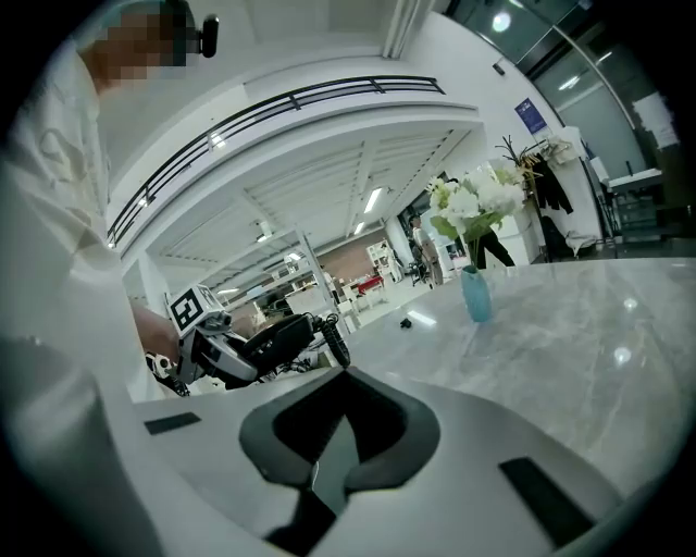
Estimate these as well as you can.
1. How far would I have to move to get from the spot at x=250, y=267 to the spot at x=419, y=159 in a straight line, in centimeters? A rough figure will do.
I get 377 cm.
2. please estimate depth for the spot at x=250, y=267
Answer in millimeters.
It's 1964 mm away.
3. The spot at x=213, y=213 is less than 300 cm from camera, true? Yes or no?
yes
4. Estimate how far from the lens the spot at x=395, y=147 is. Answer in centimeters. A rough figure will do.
Around 225 cm.
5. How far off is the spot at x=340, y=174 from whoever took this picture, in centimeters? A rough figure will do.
Close to 251 cm.
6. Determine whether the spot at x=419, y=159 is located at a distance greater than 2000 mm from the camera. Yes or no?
yes
